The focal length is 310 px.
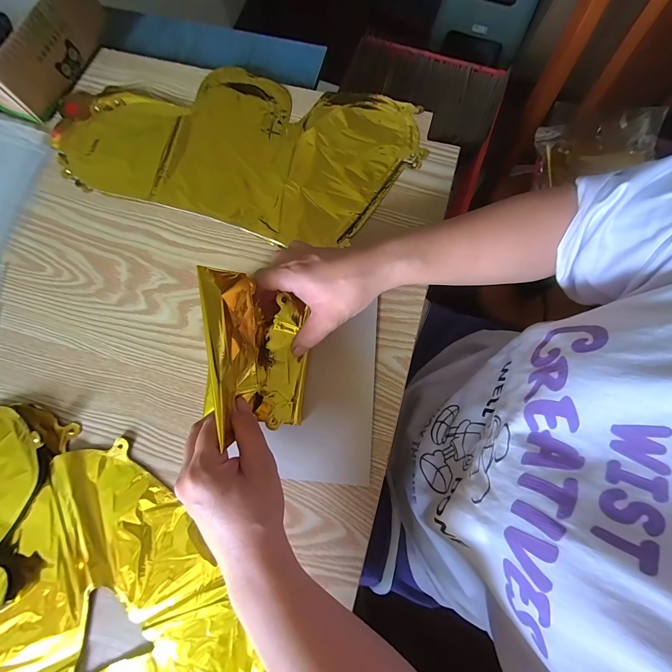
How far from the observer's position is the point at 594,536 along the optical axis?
0.517ft

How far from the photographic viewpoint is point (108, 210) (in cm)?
38.2

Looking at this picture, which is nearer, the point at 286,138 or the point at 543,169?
the point at 286,138

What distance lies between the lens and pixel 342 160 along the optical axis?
0.38m

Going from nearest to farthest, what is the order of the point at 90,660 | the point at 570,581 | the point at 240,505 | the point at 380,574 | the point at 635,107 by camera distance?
the point at 570,581, the point at 240,505, the point at 90,660, the point at 380,574, the point at 635,107

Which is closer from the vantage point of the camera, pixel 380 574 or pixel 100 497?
pixel 100 497

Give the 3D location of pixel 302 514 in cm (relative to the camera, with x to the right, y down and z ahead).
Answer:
(-3.3, 17.4, 30.3)

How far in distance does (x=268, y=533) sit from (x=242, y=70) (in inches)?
21.19

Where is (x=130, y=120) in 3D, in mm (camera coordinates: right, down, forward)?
(-262, -275, 397)

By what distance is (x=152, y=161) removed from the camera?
1.268 ft

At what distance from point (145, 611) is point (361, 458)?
241 millimetres

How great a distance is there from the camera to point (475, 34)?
4.483ft

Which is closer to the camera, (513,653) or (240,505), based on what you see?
(240,505)

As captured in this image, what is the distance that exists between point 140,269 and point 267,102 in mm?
269

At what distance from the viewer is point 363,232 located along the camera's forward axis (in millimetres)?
363

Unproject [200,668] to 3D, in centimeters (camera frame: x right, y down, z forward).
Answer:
(-12.1, 29.7, 27.8)

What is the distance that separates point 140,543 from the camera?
11.79 inches

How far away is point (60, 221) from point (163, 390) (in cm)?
25.8

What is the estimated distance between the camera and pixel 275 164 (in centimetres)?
37.9

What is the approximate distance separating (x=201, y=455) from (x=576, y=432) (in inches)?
9.65

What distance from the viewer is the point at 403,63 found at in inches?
29.09

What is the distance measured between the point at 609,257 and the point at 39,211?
60.8cm

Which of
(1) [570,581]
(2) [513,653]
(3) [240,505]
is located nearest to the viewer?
(1) [570,581]
